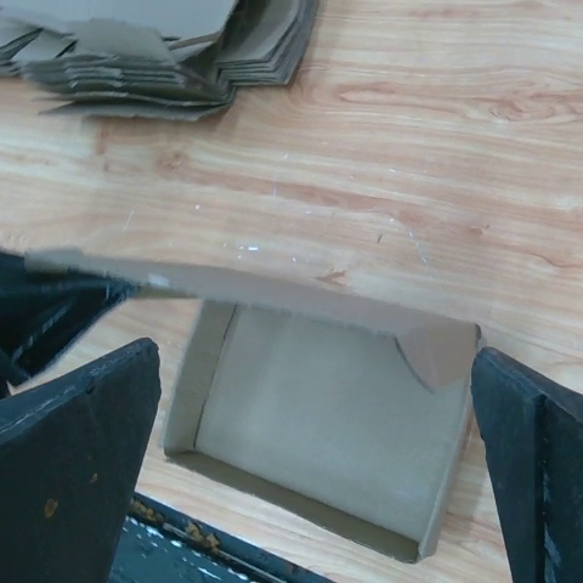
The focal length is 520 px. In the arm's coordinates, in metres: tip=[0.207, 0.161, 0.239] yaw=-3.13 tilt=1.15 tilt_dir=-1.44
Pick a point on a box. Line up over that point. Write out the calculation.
Box: pixel (320, 407)
Spot straight below the gripper: (420, 392)
Error right in the picture ≈ -0.073 m
Error up in the picture ≈ -0.009 m
Picture right, in the arm's axes = (cos(yaw), sin(yaw)) = (cos(-3.13), sin(-3.13)) = (-1.000, -0.012)
Picture up, in the arm's axes = (-sin(yaw), cos(yaw)) = (0.012, -1.000)
Move = error right * picture right + error up * picture up = -0.073 * (-1.000, -0.012) + (-0.009) * (0.012, -1.000) = (0.073, 0.010) m
New position = tip + move = (0.207, 0.161) + (0.073, 0.010) = (0.280, 0.171) m
Length of the move = sqrt(0.073^2 + 0.010^2) = 0.074 m
Lined up before moving (within 0.02 m)? 0.074 >= 0.02, so no
